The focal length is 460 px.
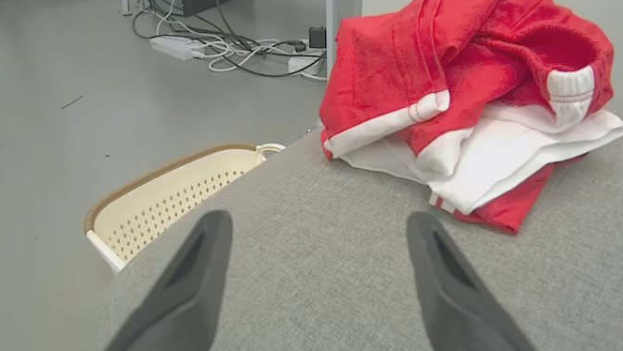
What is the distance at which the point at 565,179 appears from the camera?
0.29 meters

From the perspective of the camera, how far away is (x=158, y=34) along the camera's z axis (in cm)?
180.7

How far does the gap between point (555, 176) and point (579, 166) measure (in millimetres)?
23

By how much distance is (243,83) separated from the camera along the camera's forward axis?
145.9 cm

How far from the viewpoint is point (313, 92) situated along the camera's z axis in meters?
1.40

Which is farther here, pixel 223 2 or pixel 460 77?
pixel 223 2

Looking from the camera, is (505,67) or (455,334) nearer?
(455,334)

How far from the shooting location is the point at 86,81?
149.5 centimetres

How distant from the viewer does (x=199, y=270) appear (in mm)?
85

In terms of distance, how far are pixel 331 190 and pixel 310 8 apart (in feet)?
6.02

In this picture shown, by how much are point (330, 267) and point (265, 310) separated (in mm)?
43

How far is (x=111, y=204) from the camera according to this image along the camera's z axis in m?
0.68

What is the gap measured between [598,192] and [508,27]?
12.3 cm

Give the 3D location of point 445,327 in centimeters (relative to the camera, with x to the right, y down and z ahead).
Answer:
(2.3, 2.6, 7.8)

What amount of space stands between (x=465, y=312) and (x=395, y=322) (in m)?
0.16

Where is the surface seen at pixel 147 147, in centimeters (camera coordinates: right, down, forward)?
(-40.4, -6.8, 116.2)

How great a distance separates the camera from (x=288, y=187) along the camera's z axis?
0.33 meters

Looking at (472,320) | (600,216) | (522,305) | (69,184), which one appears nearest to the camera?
(472,320)

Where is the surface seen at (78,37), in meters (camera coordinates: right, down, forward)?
(-0.908, -0.539, 1.845)

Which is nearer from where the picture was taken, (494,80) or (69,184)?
(494,80)

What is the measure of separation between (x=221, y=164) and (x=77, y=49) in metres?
1.22

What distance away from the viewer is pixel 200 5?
6.316 ft

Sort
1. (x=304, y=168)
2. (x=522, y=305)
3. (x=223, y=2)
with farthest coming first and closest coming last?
1. (x=223, y=2)
2. (x=304, y=168)
3. (x=522, y=305)
